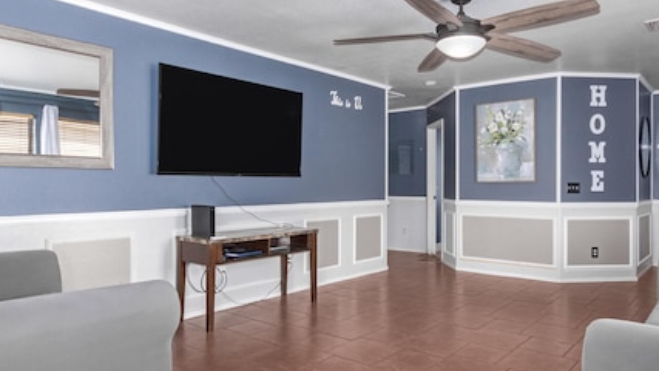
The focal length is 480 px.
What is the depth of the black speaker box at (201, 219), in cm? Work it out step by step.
Edges: (202, 204), (202, 238)
Actual size ≈ 26.1 cm
Apparent size = 238 − 204 = 34 px
Distance = focal length × actual size / apparent size = 480 × 26.1 / 34 = 368.5 cm
